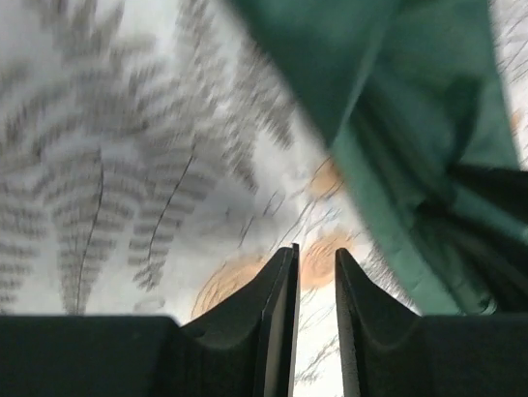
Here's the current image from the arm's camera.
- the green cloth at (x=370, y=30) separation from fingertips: 8 centimeters.
